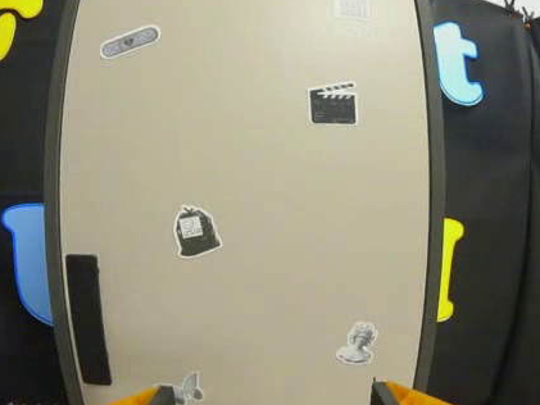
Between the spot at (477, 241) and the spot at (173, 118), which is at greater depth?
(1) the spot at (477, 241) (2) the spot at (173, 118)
1
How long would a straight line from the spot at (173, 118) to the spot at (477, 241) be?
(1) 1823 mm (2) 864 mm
2
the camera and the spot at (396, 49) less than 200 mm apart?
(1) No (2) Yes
1
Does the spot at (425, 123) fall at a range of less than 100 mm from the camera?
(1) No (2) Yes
1
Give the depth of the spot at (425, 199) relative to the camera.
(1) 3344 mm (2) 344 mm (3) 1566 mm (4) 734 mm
2
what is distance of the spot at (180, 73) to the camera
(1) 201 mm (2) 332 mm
2
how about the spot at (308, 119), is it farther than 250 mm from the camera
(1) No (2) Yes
2
